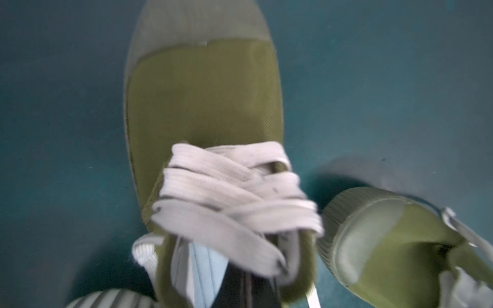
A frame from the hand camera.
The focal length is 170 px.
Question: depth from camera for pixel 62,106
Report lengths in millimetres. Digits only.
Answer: 117

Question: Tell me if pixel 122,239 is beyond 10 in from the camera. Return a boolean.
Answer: false

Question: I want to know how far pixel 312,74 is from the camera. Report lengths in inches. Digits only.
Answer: 6.1

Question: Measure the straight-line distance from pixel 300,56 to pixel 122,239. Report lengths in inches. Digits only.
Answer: 8.0

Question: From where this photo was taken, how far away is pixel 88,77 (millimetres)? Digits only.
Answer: 118

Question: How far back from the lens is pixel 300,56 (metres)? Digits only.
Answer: 0.149

